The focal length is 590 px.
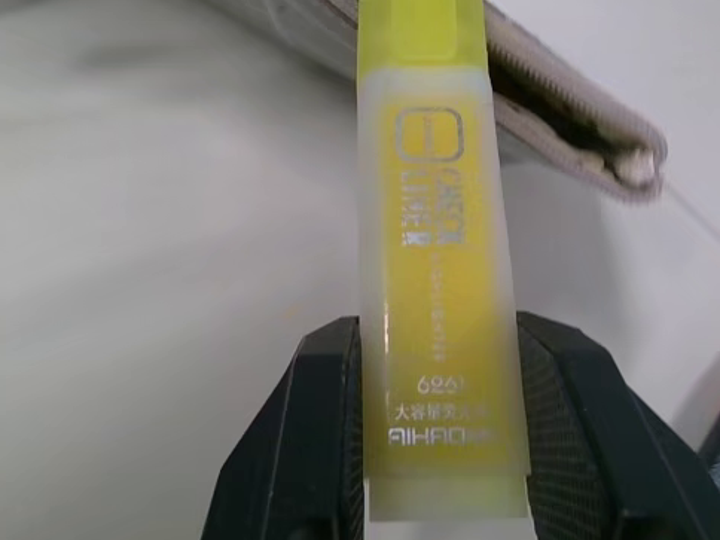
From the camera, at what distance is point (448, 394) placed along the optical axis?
0.273 feet

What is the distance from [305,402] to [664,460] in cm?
4.0

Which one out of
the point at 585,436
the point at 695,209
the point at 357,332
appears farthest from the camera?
the point at 695,209

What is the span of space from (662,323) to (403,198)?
0.169 m

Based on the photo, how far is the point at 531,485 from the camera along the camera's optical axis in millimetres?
79

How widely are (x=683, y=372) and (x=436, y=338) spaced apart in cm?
16.4

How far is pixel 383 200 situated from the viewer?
0.316ft

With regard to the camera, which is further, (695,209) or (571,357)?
(695,209)

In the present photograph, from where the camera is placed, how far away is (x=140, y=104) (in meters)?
0.210

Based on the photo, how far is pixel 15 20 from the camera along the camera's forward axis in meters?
0.216

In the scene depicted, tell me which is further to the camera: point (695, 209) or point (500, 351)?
point (695, 209)

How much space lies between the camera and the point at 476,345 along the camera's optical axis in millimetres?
86

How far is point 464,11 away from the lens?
11.2 centimetres

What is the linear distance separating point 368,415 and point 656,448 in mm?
38

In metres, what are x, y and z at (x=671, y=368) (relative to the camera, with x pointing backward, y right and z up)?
(-0.208, 0.114, -0.036)

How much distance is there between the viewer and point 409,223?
0.094 metres

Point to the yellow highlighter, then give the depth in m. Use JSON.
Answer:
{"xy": [433, 217], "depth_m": 0.094}

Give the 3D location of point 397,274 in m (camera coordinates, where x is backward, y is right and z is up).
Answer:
(-0.091, 0.006, -0.001)
